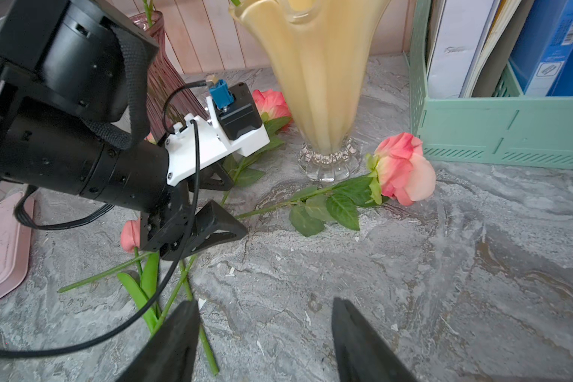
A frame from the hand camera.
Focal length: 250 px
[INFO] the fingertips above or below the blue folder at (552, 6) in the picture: below
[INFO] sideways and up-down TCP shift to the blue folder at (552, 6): 242 mm to the right; 108 mm up
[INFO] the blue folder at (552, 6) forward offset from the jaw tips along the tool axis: 190 mm
